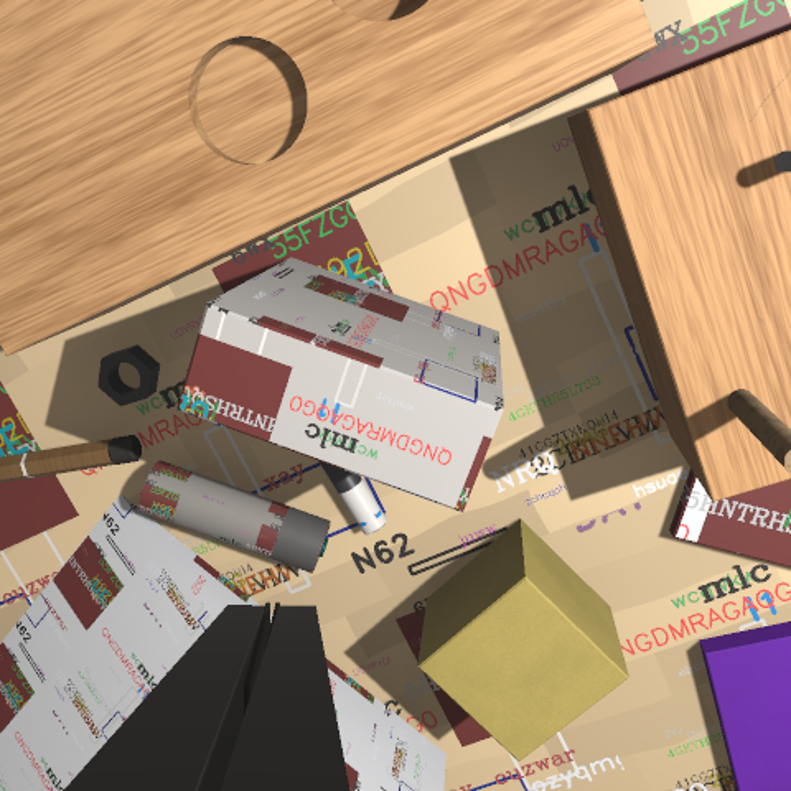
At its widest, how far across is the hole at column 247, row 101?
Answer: roughly 3 cm
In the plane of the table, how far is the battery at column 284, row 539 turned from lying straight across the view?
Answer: roughly 19°
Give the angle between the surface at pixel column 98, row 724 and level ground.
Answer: roughly 26°
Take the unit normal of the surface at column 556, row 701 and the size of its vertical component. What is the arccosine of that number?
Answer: roughly 0°
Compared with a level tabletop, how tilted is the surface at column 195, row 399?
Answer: roughly 0°
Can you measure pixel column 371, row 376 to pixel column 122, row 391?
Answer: roughly 15 cm
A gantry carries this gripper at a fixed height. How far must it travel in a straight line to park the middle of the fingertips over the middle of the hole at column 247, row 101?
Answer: roughly 9 cm
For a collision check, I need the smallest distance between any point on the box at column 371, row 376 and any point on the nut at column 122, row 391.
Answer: roughly 4 cm
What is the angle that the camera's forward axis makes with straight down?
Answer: roughly 16°
